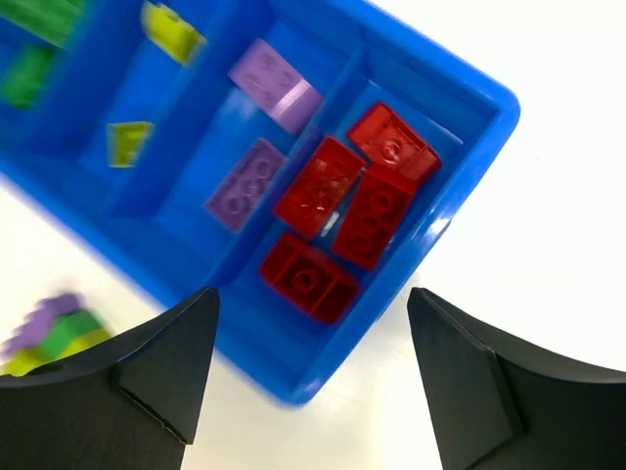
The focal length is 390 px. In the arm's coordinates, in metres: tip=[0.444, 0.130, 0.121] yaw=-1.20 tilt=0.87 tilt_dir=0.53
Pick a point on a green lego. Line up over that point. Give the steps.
Green lego: at (74, 325)
Where the gripper would land: (342, 273)
Gap right in the image ≈ -0.213 m
Gap up in the image ≈ -0.044 m
Image right, in the arm's axes = (cos(yaw), sin(yaw)) = (cos(-1.20), sin(-1.20)) = (0.362, -0.932)
Image up, in the arm's axes = (-sin(yaw), cos(yaw)) = (0.932, 0.362)
Move = gap right × image right + gap up × image up = -0.213 × (0.362, -0.932) + (-0.044) × (0.932, 0.362) = (-0.118, 0.183) m
New position = tip + move = (0.444, 0.130) + (-0.118, 0.183) = (0.326, 0.313) m
Distance to move = √((-0.118)² + 0.183²) = 0.218 m
Lined up before the move (within 0.02 m)? 0.218 ≥ 0.02, so no
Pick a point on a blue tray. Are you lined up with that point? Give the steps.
Blue tray: at (142, 214)
Where the gripper would land: (342, 273)
Gap right in the image ≈ -0.149 m
Gap up in the image ≈ 0.041 m
Image right, in the arm's axes = (cos(yaw), sin(yaw)) = (cos(-1.20), sin(-1.20)) = (0.362, -0.932)
Image up, in the arm's axes = (-sin(yaw), cos(yaw)) = (0.932, 0.362)
Move = gap right × image right + gap up × image up = -0.149 × (0.362, -0.932) + 0.041 × (0.932, 0.362) = (-0.016, 0.154) m
New position = tip + move = (0.444, 0.130) + (-0.016, 0.154) = (0.428, 0.284) m
Distance to move = √((-0.016)² + 0.154²) = 0.155 m
Lined up (within 0.02 m)? 0.155 ≥ 0.02, so no
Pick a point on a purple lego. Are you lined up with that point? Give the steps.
Purple lego: at (261, 73)
Where the gripper would land: (342, 273)
Gap right in the image ≈ -0.050 m
Gap up in the image ≈ 0.127 m
Image right, in the arm's axes = (cos(yaw), sin(yaw)) = (cos(-1.20), sin(-1.20)) = (0.362, -0.932)
Image up, in the arm's axes = (-sin(yaw), cos(yaw)) = (0.932, 0.362)
Move = gap right × image right + gap up × image up = -0.050 × (0.362, -0.932) + 0.127 × (0.932, 0.362) = (0.100, 0.093) m
New position = tip + move = (0.444, 0.130) + (0.100, 0.093) = (0.544, 0.223) m
Distance to move = √(0.100² + 0.093²) = 0.137 m
Lined up (within 0.02 m)? 0.137 ≥ 0.02, so no
